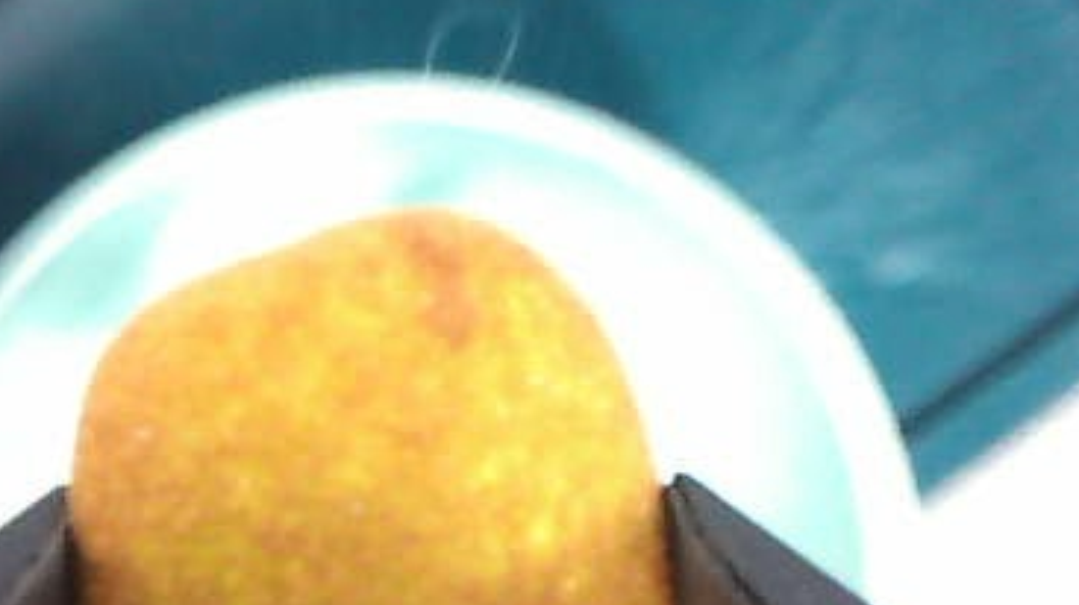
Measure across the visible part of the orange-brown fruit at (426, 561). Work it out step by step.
Real size ≈ 5.0 cm
Edge pixels: (80, 590), (663, 542)
Apparent size = √((663 − 80)² + (590 − 542)²) = 585 px
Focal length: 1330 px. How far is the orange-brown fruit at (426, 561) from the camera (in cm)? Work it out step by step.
Distance from the camera = focal length × real size ÷ apparent size = 1330 × 5.0 ÷ 585 = 11.4 cm
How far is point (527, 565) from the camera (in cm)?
11.0
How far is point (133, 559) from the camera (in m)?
0.109
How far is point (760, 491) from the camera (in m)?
0.222
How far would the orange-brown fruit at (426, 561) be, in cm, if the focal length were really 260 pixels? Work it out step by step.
Distance from the camera = focal length × real size ÷ apparent size = 260 × 5.0 ÷ 585 = 2.2 cm
